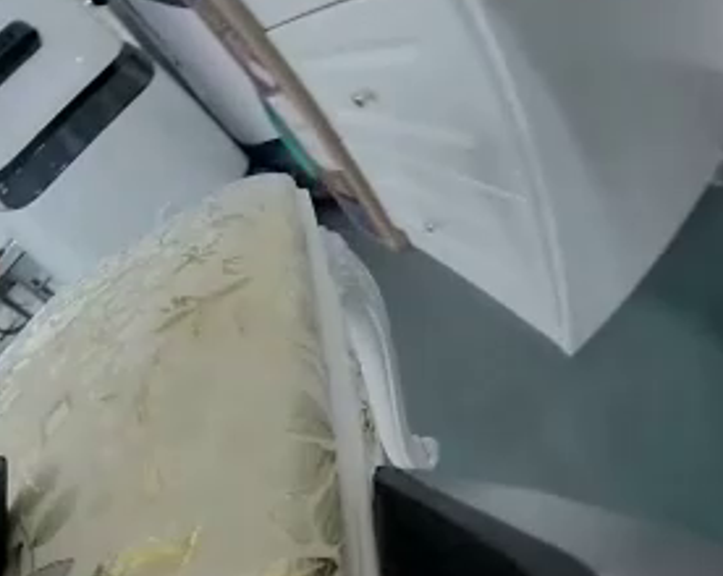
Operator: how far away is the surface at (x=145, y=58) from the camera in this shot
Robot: 782 millimeters
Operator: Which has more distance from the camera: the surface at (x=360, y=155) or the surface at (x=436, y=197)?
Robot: the surface at (x=360, y=155)
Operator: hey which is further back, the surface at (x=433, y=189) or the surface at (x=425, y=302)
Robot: the surface at (x=425, y=302)
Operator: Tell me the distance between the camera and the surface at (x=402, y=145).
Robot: 558 millimeters
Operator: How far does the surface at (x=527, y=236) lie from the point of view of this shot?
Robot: 486 millimeters
